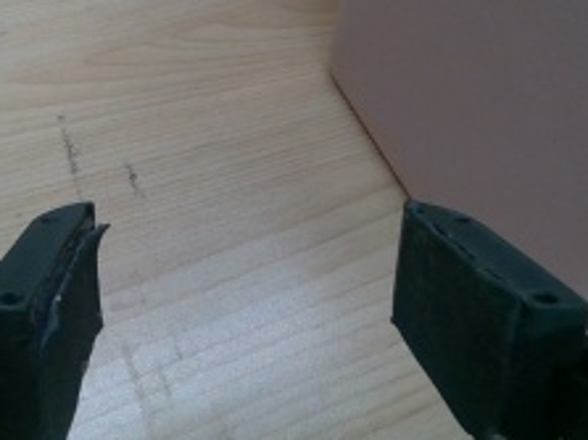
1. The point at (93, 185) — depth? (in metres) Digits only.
0.207
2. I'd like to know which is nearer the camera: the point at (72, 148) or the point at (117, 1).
point at (72, 148)
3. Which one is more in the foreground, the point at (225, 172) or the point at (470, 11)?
point at (470, 11)
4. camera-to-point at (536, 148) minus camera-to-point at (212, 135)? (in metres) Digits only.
-0.057
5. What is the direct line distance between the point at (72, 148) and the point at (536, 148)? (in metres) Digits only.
0.157
